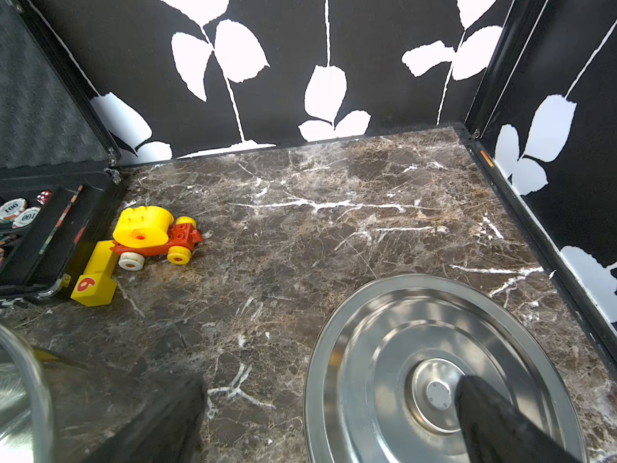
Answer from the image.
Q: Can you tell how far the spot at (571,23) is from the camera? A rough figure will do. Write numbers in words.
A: thirteen inches
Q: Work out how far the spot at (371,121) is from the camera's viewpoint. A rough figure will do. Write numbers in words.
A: twenty inches
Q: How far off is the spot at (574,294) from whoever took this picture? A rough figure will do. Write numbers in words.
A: thirteen inches
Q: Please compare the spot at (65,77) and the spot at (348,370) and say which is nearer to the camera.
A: the spot at (348,370)
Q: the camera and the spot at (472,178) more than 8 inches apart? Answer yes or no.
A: yes
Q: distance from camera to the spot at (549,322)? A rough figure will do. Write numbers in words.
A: eleven inches
